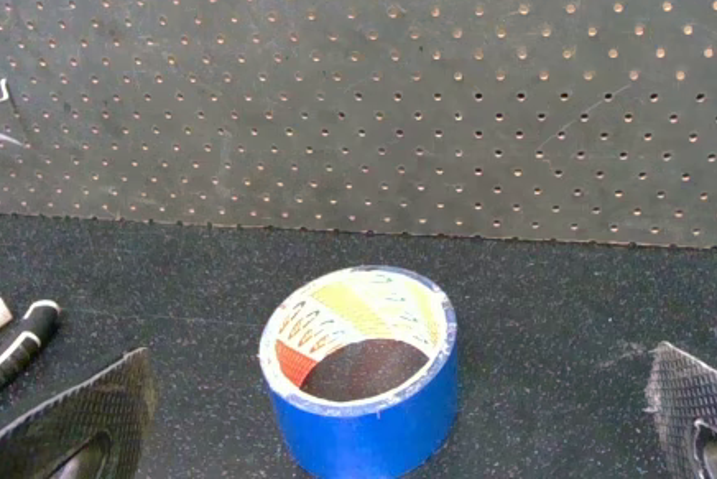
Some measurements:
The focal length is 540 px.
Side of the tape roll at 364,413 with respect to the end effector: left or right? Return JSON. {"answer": "left"}
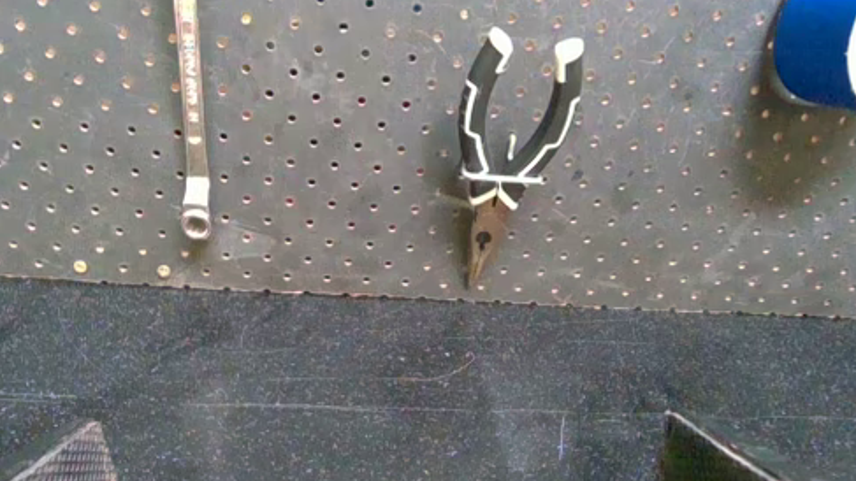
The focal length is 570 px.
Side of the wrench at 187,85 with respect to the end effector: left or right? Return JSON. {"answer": "left"}
